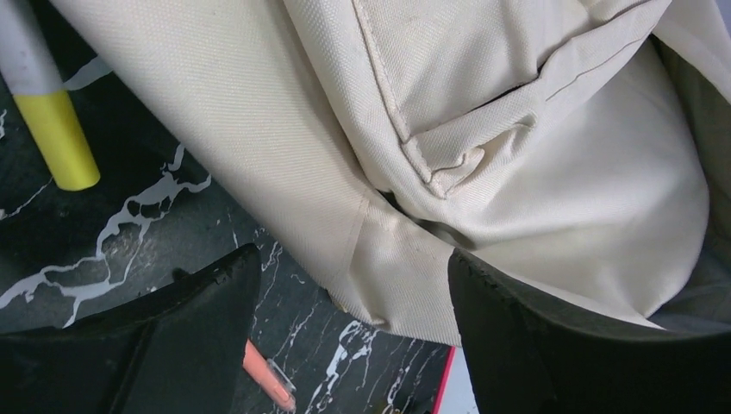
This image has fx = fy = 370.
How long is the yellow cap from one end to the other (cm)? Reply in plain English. Maybe 3.0cm.
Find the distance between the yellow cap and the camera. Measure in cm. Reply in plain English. Looks like 10.9cm.
